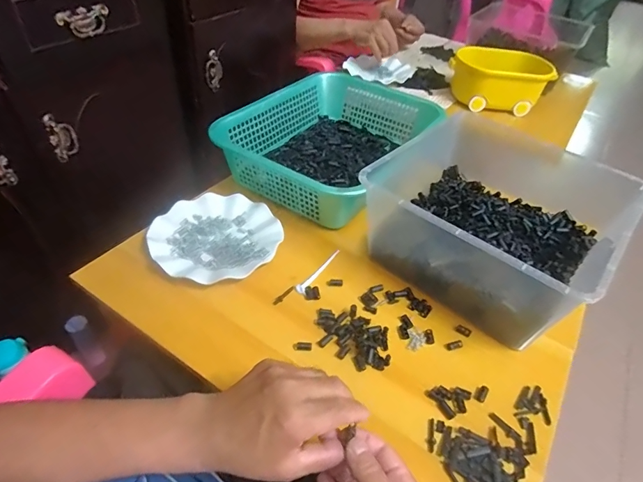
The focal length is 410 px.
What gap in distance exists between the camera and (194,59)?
88.6 cm

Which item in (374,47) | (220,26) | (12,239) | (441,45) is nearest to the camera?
(12,239)

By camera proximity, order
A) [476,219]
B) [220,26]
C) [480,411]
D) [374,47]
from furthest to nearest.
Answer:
[374,47], [220,26], [476,219], [480,411]

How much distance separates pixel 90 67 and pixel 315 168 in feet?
1.435

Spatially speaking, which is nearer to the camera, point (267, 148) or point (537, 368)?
point (537, 368)

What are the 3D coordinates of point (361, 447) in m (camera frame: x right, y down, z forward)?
(0.033, 0.174, 0.346)

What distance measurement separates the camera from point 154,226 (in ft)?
1.975

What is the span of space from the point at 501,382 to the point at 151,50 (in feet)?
2.702

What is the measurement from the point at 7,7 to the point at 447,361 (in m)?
0.769

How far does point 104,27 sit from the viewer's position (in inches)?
27.57

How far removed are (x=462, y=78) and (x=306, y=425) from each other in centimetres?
96.8

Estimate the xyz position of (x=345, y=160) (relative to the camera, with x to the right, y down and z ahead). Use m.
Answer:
(0.045, -0.148, 0.757)

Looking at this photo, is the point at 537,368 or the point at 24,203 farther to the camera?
the point at 24,203

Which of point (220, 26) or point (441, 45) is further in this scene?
point (441, 45)

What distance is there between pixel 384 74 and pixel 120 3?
2.187ft

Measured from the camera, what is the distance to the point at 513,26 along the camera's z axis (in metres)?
1.793

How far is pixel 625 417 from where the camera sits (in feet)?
3.528

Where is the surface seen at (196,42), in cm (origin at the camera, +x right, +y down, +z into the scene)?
(-26.4, -41.7, 86.6)

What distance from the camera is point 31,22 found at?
612 mm

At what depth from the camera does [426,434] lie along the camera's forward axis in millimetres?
434

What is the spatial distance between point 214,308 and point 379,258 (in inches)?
9.43

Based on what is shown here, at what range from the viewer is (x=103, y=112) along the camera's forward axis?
80.9 centimetres

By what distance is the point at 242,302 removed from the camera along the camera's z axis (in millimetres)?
547
